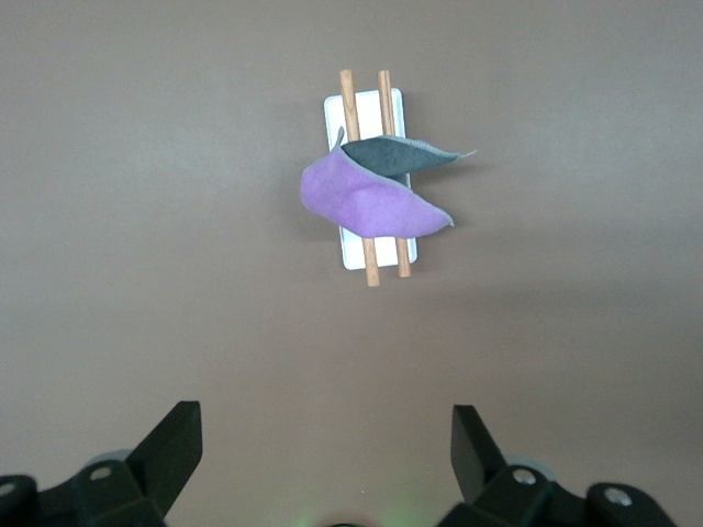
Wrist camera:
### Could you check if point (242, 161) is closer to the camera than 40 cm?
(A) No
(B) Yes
(A)

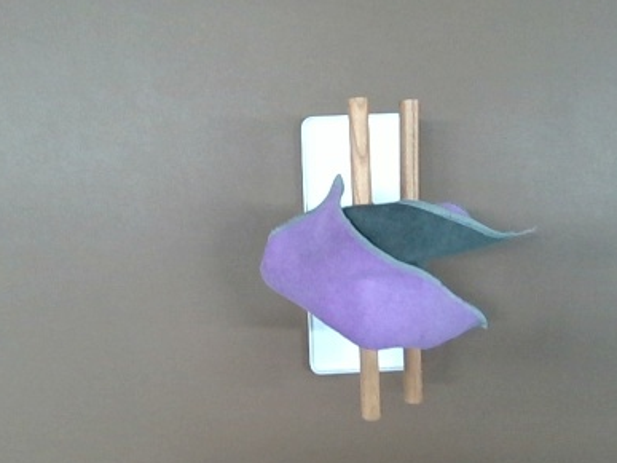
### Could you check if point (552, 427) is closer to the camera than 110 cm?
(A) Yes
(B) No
(A)

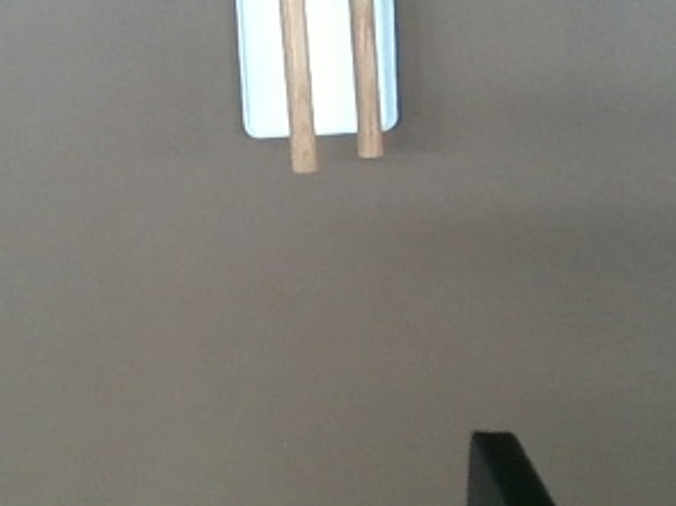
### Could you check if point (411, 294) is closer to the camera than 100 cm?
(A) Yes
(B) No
(A)

